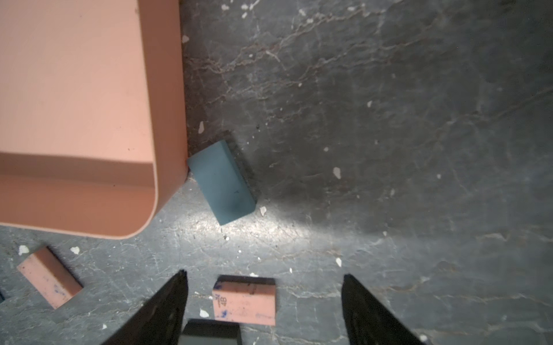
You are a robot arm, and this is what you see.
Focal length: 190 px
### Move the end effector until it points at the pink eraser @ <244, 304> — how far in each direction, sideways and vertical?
Shift 0.7 inches left and 1.9 inches down.

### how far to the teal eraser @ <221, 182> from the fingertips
The gap is 2.2 inches.

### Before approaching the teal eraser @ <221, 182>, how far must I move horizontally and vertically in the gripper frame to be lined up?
Go 1.1 inches left and 1.2 inches up.

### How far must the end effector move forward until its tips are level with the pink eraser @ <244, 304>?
0.8 inches forward.

